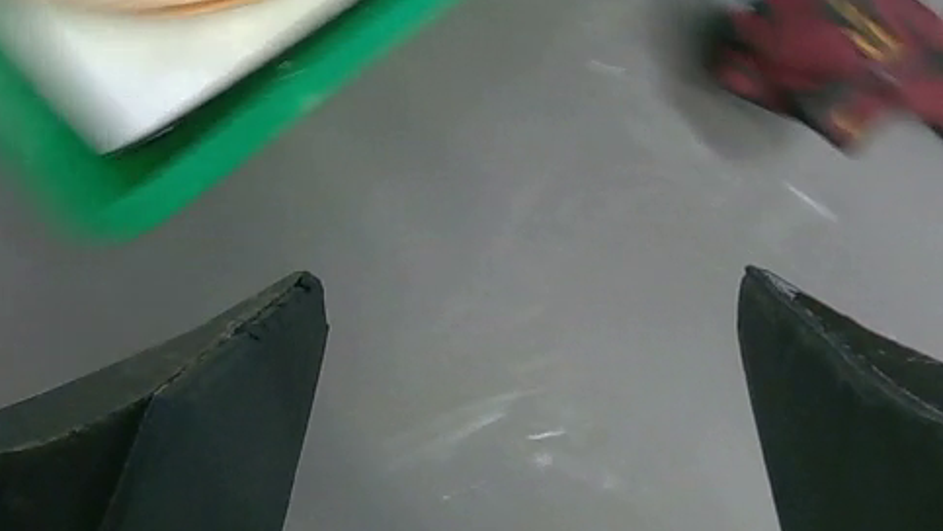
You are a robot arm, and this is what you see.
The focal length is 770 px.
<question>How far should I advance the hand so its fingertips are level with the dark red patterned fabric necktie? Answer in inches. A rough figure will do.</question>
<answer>6 inches</answer>
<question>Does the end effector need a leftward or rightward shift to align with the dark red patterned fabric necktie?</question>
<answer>right</answer>
